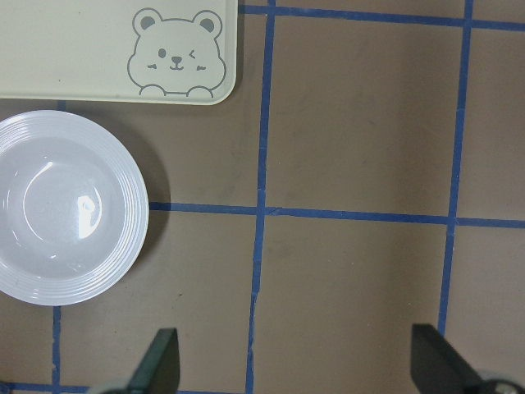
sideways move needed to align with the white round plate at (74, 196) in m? 0.24m left.
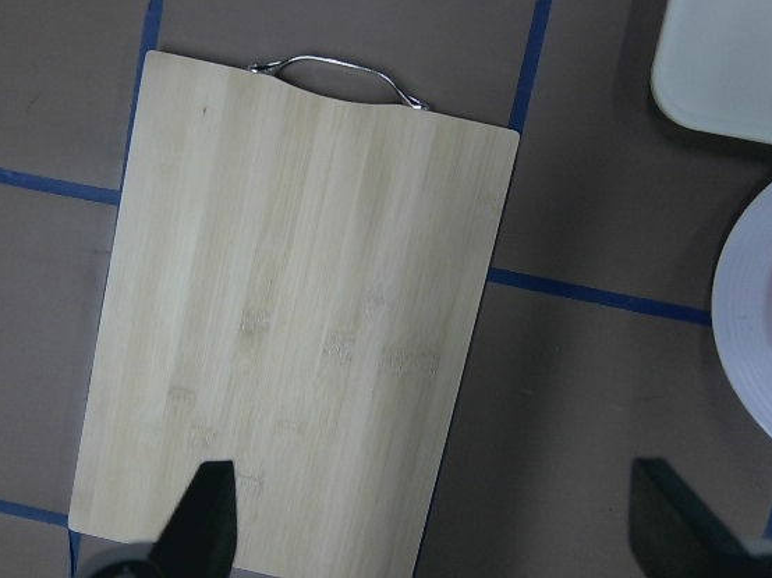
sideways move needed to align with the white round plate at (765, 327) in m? 0.24m right.
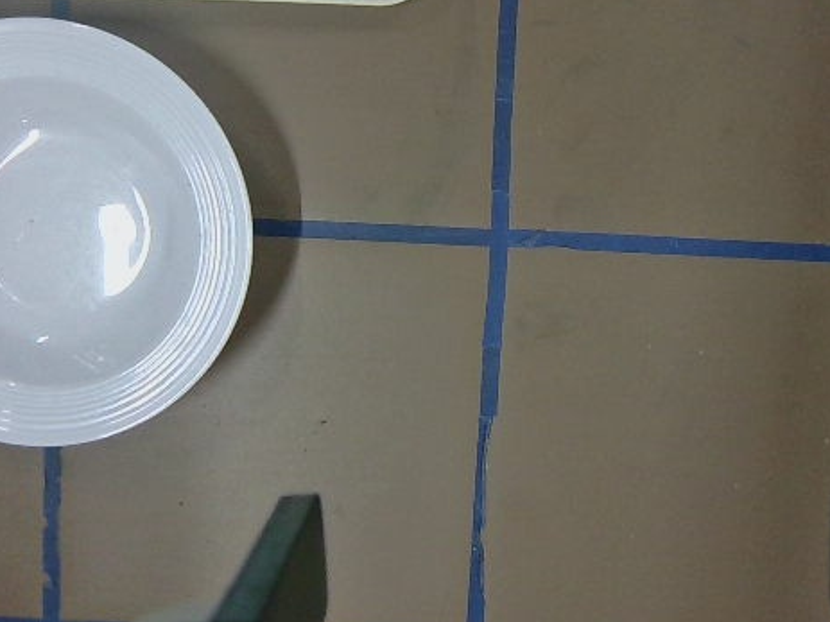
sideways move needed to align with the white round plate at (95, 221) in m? 0.24m left.
